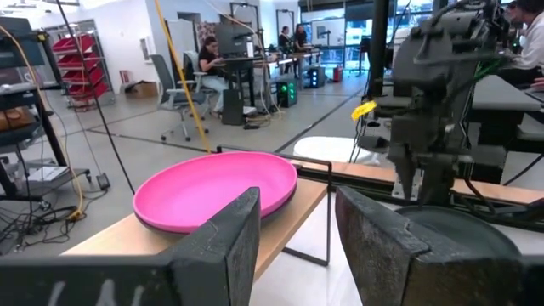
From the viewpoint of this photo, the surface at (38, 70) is 2.29 m away.
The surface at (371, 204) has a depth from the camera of 0.09 m.
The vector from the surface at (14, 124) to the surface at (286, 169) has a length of 3.46 m.
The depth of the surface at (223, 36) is 4.25 m.
